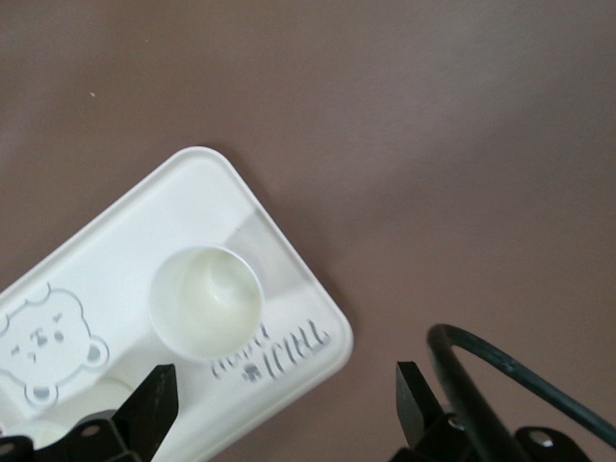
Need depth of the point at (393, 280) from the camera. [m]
approximately 0.314 m
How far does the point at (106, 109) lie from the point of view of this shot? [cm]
approximately 31.5 cm
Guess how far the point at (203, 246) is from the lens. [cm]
approximately 31.8 cm
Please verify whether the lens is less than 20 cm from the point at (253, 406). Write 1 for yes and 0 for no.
0
